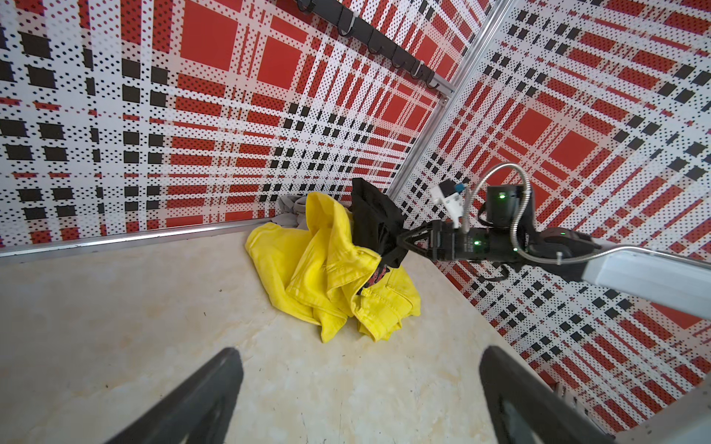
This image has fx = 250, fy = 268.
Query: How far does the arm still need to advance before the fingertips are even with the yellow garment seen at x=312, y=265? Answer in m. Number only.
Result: 0.331
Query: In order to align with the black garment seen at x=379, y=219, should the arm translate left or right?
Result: right
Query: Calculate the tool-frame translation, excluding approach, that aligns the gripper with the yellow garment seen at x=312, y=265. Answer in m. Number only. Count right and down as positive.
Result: (-0.085, 0.202)
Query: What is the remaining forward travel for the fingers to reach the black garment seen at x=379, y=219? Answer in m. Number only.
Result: 0.372
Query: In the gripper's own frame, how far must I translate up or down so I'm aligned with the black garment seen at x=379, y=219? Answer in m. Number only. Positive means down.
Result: 0.130
